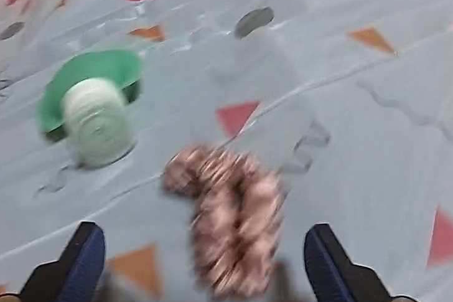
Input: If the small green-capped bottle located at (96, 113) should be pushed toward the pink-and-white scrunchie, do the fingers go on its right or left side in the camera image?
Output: Left
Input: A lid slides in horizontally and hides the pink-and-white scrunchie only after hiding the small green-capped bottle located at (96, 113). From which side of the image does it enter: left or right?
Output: Left
